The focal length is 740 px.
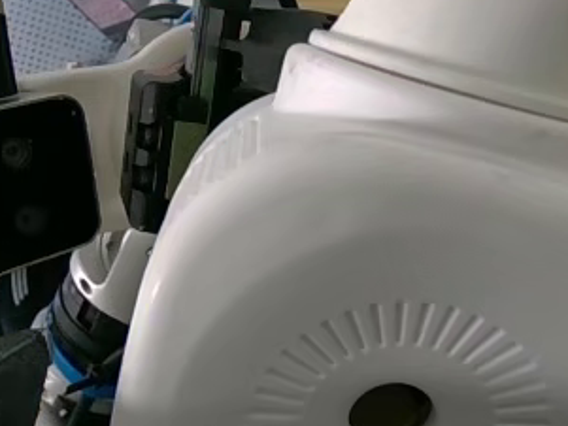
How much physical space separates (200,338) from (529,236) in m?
0.03

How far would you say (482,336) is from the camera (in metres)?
0.07

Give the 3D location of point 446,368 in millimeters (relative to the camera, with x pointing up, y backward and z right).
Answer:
(-16, -73, 16)

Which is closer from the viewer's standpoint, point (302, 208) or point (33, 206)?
point (302, 208)

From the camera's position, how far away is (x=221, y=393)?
7.4 cm

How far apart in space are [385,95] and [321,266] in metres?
0.02

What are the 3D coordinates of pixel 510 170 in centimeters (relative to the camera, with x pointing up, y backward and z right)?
(0.4, -6.9, 2.1)

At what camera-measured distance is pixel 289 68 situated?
0.08 m

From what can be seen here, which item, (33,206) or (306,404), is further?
(33,206)

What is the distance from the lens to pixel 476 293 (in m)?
0.07

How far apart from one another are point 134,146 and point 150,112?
0.01 meters

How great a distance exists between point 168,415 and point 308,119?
0.03 m

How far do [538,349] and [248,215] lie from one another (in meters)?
0.03

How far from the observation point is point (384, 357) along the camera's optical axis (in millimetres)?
73

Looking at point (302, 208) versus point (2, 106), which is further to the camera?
point (2, 106)

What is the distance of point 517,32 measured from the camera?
0.237 ft

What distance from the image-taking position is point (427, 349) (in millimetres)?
73

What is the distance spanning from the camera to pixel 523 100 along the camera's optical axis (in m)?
0.07

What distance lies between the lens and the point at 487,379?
73 mm

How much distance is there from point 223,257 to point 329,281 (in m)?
0.01

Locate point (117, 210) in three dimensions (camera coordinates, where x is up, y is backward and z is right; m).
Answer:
(0.000, -0.198, -0.045)
